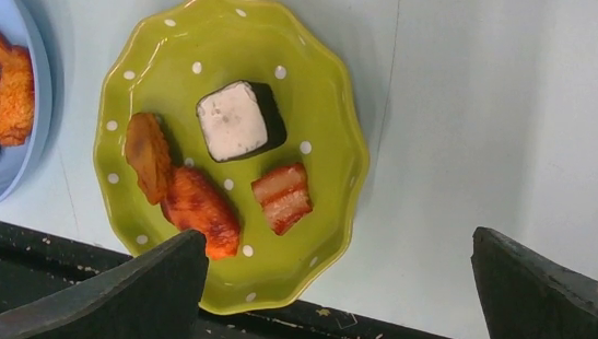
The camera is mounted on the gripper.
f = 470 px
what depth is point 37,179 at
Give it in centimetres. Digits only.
40
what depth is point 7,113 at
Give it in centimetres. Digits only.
37
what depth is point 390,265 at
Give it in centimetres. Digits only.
27
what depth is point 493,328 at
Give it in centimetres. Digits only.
13
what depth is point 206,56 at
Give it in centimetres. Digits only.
31
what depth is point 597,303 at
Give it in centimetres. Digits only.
8
